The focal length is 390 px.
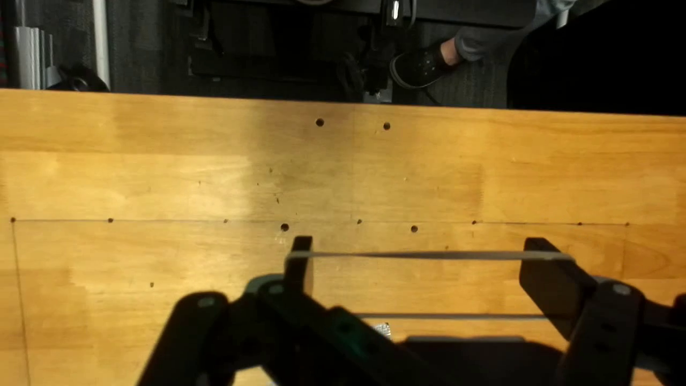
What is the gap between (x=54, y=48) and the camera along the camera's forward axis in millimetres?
1285

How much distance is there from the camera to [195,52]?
4.253ft

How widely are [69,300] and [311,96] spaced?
1.031 meters

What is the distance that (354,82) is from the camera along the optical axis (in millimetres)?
1018

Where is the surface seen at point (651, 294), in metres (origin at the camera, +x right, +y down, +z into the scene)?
(0.422, 0.135, 0.541)

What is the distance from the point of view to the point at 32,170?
17.54 inches

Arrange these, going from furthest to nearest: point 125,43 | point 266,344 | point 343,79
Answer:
point 125,43 → point 343,79 → point 266,344

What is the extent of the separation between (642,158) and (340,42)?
101.1cm

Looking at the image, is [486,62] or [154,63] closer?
[154,63]

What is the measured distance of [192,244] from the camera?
47.1 cm

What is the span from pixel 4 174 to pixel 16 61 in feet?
3.202

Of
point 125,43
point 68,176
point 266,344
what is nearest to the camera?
point 266,344

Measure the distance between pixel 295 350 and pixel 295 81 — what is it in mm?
1313

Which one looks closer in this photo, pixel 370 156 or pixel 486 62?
pixel 370 156

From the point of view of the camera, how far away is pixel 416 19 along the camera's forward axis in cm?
48.1

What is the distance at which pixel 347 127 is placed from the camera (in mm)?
476

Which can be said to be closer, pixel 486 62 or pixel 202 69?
pixel 202 69

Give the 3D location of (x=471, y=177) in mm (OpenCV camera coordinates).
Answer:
(161, -23, 499)

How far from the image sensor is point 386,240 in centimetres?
49.3

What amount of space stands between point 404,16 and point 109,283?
47.3 cm

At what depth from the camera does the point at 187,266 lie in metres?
0.470

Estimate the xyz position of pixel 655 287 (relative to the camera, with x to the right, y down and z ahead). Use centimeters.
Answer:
(42.7, 12.6, 54.1)

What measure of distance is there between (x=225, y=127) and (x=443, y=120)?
0.865 feet
